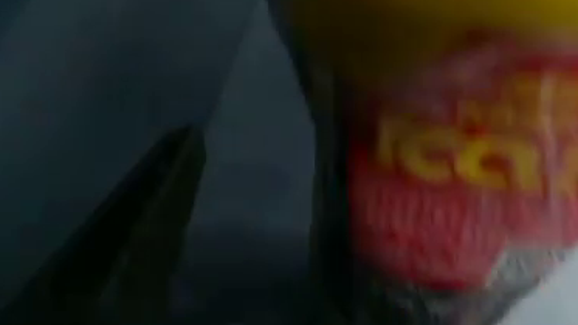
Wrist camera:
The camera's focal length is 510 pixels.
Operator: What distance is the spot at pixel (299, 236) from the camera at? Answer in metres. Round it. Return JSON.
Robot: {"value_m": 0.25}
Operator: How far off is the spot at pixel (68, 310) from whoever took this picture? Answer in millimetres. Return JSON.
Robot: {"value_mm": 77}
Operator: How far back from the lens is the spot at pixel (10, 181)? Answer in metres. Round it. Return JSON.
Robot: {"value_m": 0.29}
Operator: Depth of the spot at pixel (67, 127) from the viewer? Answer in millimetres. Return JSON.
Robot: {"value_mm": 306}
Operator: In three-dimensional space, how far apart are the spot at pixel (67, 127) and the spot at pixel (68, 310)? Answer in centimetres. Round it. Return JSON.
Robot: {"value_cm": 25}
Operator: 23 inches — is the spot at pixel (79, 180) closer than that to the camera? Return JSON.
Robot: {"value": true}
